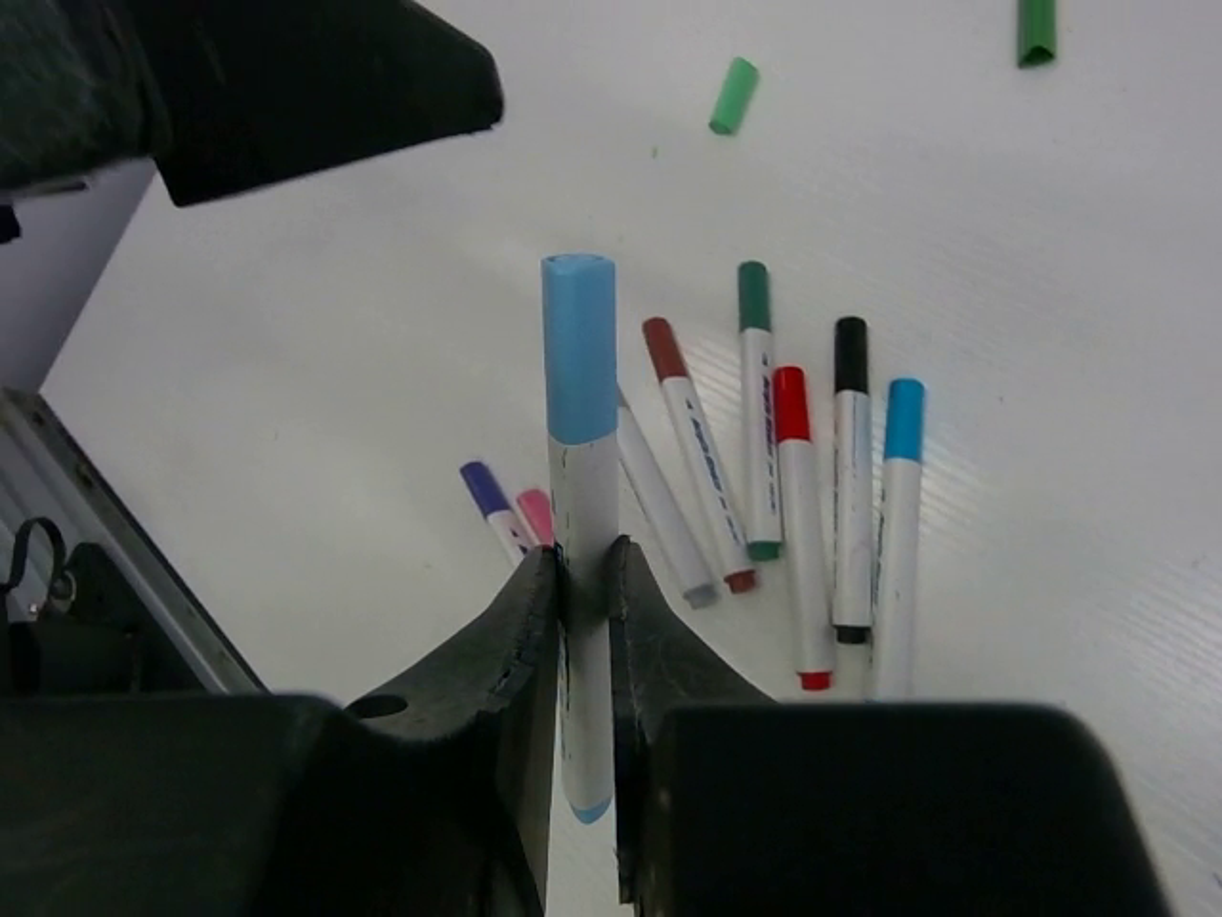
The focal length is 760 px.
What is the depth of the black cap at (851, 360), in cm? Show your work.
Actual span ≈ 2.8 cm
Edges: (851, 318), (851, 390)
Span in the image = 390 - 318 = 72 px
Depth = focal length * actual span / span in the image = 760 * 2.8 / 72 = 29.6 cm
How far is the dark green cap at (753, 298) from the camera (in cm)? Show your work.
Actual span ≈ 2.8 cm
Edges: (752, 262), (755, 327)
Span in the image = sqrt((755 - 752)^2 + (327 - 262)^2) = 65 px
Depth = focal length * actual span / span in the image = 760 * 2.8 / 65 = 32.7 cm
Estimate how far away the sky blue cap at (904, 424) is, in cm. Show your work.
Actual span ≈ 2.9 cm
Edges: (903, 456), (907, 378)
Span in the image = sqrt((907 - 903)^2 + (456 - 378)^2) = 78 px
Depth = focal length * actual span / span in the image = 760 * 2.9 / 78 = 28.3 cm
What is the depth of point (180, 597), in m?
0.442
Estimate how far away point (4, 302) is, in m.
0.551
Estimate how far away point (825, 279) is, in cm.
30.1
